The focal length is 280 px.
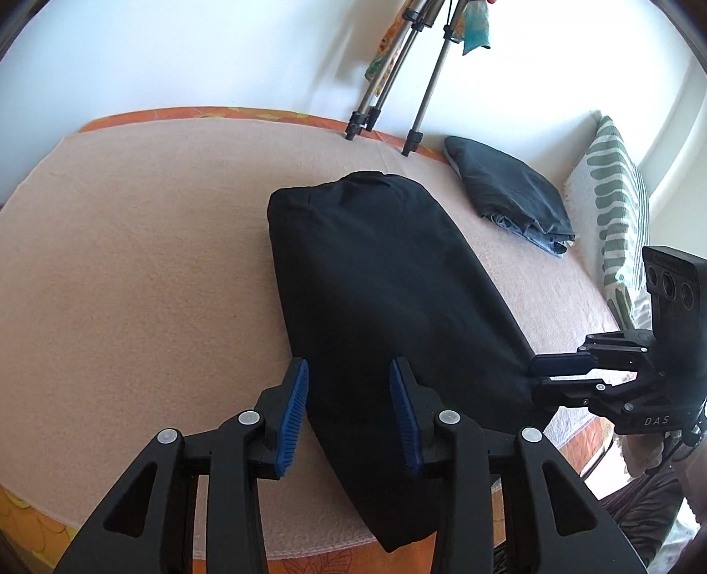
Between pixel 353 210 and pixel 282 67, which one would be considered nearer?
pixel 353 210

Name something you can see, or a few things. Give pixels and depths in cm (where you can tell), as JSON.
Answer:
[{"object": "folded dark grey garment", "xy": [509, 191], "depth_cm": 40.0}, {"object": "peach blanket", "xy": [126, 272], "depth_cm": 15.0}, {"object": "green-patterned pillow", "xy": [614, 218]}, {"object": "black pants", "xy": [386, 304], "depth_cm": 17.5}]

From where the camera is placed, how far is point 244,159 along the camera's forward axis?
277mm

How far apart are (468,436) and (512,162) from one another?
615 millimetres

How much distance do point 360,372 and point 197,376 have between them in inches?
3.58

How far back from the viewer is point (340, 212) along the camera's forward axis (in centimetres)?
21.7

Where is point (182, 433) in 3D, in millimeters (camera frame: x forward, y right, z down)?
(111, -88, 75)

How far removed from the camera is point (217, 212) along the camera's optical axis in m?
0.214

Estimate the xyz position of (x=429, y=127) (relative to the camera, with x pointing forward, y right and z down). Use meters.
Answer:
(0.489, 0.154, -0.326)

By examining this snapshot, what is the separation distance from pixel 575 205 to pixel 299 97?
29.80 inches

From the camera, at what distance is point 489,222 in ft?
1.268

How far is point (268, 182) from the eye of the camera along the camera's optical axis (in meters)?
0.261

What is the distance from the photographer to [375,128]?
1.596ft

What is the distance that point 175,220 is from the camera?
7.58 inches

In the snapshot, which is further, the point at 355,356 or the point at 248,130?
the point at 248,130

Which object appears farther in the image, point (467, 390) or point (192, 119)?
point (192, 119)

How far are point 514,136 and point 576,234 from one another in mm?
329

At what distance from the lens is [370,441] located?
0.127 metres
